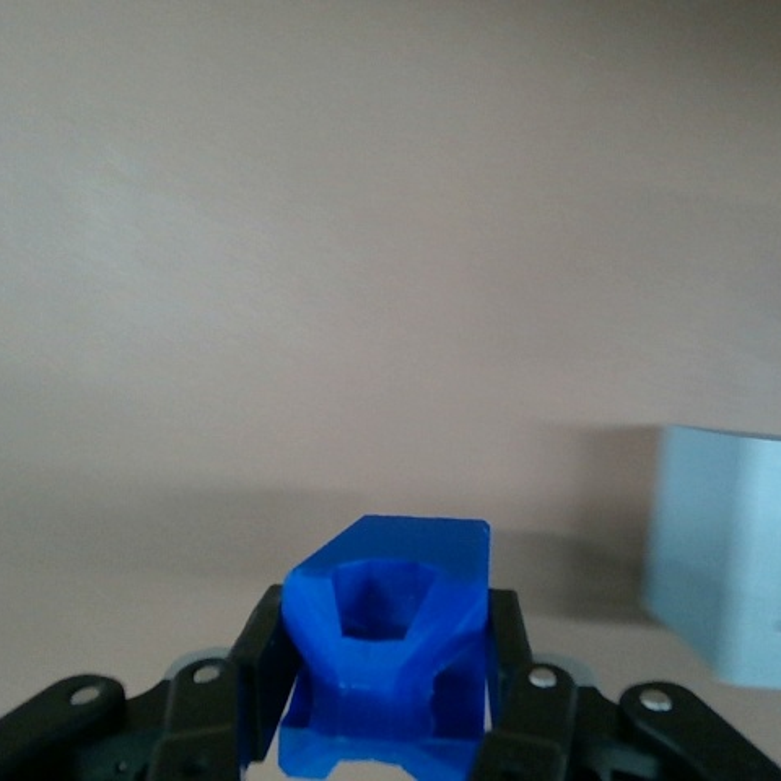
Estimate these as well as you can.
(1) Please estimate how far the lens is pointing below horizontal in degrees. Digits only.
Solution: 88
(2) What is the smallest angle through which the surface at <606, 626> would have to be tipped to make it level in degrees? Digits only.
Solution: 0
